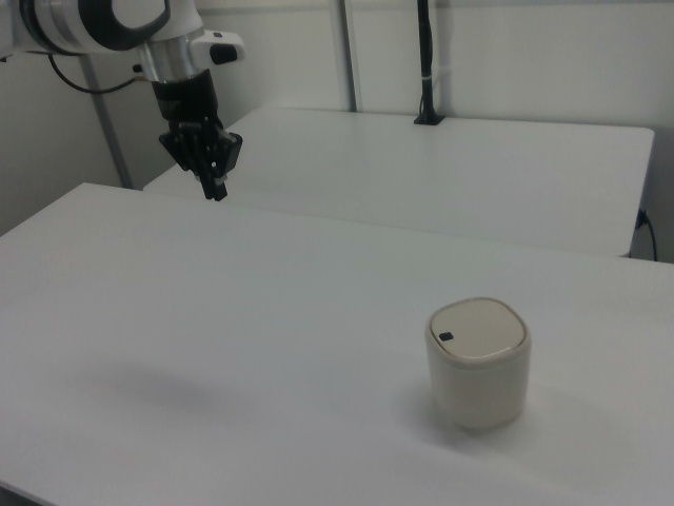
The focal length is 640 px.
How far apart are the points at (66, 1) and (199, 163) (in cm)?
28.5
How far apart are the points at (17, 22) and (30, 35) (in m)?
0.02
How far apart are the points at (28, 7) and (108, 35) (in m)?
0.10
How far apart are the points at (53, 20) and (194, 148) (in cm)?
23.9
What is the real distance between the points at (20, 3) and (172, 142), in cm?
25.0
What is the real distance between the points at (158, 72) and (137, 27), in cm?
9.3
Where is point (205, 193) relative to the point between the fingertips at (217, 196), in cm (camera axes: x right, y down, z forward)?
-1.5, -0.4, -0.8
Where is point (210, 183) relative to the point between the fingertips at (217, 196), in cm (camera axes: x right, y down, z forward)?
-0.9, -1.7, -0.7
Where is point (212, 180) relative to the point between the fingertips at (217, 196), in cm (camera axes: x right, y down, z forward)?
-0.2, -1.9, -3.0
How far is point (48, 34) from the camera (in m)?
0.70
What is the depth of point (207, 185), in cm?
90.3
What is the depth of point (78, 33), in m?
0.68
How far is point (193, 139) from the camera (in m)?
0.84
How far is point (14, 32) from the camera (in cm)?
70.4
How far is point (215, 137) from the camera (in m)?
0.84
